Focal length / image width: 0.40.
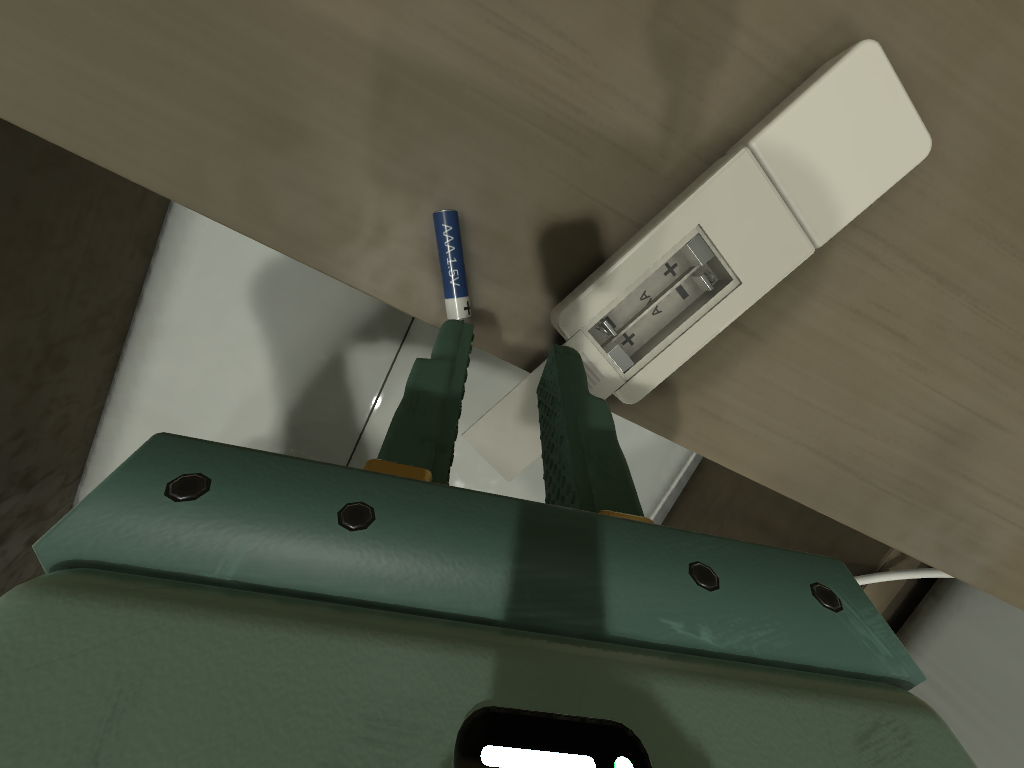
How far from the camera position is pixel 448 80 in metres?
0.17

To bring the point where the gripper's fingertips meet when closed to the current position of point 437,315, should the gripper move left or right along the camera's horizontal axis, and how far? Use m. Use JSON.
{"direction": "left", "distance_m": 0.031}

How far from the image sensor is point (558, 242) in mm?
186

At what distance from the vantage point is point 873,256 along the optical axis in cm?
19.6

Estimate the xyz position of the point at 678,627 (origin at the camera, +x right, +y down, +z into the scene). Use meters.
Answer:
(0.021, 0.031, 0.056)

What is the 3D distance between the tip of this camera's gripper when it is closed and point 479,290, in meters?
0.05

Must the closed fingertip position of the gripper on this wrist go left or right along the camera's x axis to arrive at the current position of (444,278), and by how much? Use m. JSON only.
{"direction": "left", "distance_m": 0.026}

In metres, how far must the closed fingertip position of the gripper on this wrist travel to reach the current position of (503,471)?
0.06

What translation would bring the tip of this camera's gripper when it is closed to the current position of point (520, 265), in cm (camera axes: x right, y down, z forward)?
(0.5, -4.2, 3.5)

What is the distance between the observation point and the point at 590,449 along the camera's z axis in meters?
0.10

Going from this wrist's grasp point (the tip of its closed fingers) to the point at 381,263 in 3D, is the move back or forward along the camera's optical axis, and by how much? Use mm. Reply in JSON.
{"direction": "forward", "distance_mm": 31}

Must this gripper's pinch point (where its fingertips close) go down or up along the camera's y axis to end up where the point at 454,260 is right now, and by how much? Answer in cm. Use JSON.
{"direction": "up", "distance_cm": 4.1}

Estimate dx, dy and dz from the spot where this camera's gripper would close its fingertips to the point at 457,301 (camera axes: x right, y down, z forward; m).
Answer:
(-0.021, -0.025, 0.027)

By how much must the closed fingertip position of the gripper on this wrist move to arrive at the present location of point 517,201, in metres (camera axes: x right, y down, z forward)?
(0.004, -0.067, 0.029)

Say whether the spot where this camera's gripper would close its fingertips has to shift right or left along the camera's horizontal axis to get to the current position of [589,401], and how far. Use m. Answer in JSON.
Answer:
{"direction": "right", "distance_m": 0.023}

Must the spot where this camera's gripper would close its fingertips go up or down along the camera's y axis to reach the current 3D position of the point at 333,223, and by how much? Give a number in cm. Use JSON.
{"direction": "up", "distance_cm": 5.7}

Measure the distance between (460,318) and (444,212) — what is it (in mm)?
42

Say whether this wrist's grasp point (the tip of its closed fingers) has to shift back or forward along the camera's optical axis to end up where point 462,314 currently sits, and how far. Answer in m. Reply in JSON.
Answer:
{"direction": "forward", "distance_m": 0.028}
